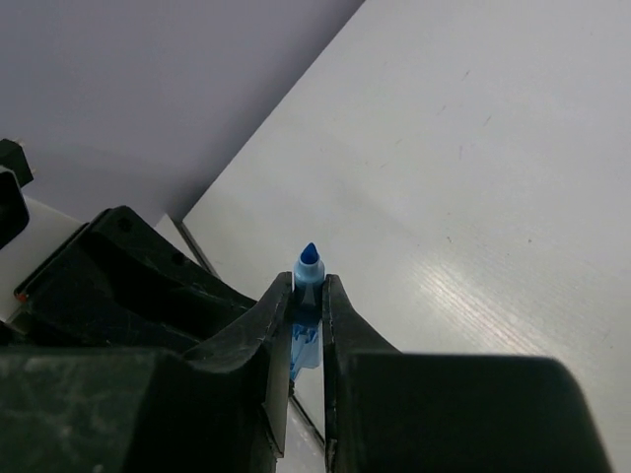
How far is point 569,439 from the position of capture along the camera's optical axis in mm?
29

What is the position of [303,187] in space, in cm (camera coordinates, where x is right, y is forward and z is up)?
(-3.1, 57.2, 6.8)

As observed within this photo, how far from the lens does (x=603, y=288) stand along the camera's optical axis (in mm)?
321

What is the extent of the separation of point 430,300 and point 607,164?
211 mm

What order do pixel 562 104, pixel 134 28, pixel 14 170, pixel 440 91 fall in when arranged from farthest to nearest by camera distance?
pixel 134 28 → pixel 440 91 → pixel 562 104 → pixel 14 170

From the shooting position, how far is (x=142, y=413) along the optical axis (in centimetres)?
3.3

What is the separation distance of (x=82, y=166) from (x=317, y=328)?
615 mm

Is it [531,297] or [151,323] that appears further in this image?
[531,297]

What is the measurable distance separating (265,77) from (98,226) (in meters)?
0.59

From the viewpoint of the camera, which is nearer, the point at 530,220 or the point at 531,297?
the point at 531,297

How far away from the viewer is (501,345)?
344mm

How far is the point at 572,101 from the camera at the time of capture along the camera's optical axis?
1.330ft

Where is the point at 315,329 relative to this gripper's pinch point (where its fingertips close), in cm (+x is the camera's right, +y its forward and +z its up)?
(0.2, -0.5, -1.7)

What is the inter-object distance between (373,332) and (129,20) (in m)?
0.64

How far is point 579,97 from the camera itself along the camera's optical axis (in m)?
0.40

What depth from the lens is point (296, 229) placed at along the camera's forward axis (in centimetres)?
54.3

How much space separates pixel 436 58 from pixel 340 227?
0.28 meters

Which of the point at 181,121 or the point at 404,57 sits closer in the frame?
the point at 404,57

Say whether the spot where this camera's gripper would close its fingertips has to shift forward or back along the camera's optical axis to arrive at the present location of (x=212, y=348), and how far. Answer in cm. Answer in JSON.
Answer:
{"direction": "back", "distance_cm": 7.1}

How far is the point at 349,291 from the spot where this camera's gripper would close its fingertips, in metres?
0.31

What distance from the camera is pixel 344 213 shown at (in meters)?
0.51

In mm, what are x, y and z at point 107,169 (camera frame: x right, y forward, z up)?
(-354, 629, 105)

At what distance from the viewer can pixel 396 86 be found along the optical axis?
557mm

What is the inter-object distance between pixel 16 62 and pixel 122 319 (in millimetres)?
522

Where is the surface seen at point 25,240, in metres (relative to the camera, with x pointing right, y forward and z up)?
(-0.142, 0.181, -0.003)

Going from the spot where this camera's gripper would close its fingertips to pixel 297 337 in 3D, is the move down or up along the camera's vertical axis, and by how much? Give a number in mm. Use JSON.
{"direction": "down", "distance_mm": 21}

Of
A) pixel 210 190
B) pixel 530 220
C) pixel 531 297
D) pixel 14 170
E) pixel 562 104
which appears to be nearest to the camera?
pixel 14 170
